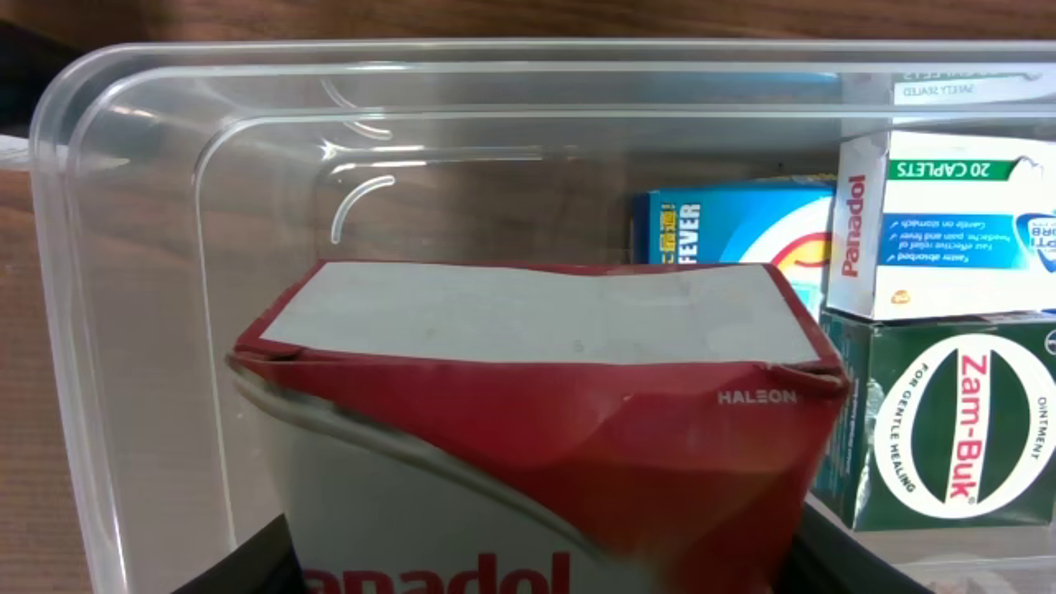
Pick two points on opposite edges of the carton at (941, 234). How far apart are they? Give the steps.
Real span: about 4.8 cm
Endpoints: (941, 134), (941, 315)
Span in pixels = 315 - 134 = 181 px
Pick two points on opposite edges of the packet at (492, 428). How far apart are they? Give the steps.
Real span: about 6.3 cm
Endpoints: (261, 428), (829, 428)
Span in pixels = 829 - 261 = 568 px
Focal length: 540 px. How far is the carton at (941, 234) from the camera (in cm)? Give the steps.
Distance = focal length * real span / span in pixels = 540 * 4.8 / 181 = 14.3 cm
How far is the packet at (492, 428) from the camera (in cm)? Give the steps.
Distance = focal length * real span / span in pixels = 540 * 6.3 / 568 = 6.0 cm
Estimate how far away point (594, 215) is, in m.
0.193
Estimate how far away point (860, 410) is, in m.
0.154
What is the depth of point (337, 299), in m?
0.070
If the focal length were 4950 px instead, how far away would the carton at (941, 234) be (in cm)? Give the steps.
Distance = focal length * real span / span in pixels = 4950 * 4.8 / 181 = 131.3 cm
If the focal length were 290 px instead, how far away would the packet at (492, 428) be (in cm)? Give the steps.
Distance = focal length * real span / span in pixels = 290 * 6.3 / 568 = 3.2 cm
